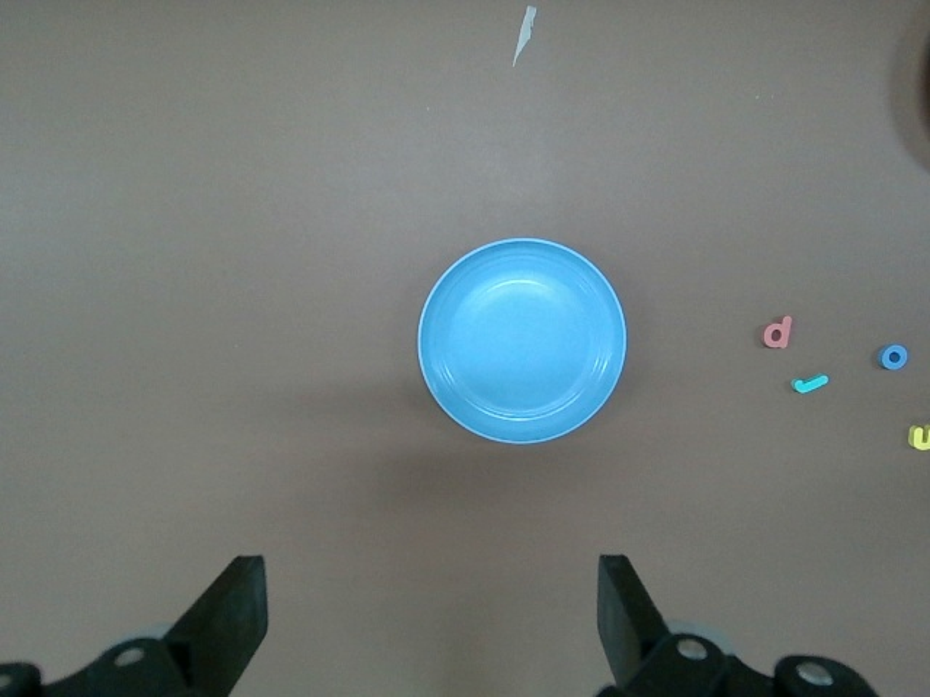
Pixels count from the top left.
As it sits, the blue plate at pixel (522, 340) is 2 cm tall.
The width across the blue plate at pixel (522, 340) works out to 20 cm.
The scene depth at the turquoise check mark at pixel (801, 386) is 56 cm.
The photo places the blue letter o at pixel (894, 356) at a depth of 56 cm.
